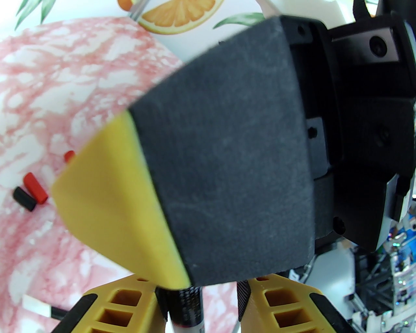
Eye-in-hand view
The held pen at (x=187, y=312) has a depth from the camera of 3.0 in.
Getting the TCP in line with the held pen at (x=187, y=312) takes 0.1 in to the left and 0.2 in down.
